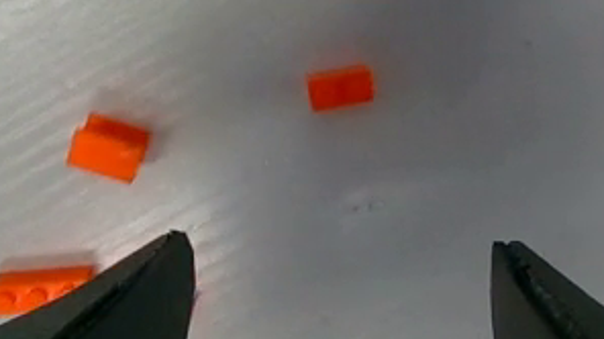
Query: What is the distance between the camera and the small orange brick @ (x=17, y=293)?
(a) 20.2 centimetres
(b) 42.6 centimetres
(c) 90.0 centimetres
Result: (a) 20.2 centimetres
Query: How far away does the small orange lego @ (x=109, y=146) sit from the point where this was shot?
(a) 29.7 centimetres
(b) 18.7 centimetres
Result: (b) 18.7 centimetres
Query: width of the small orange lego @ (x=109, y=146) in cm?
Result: 1.6 centimetres.
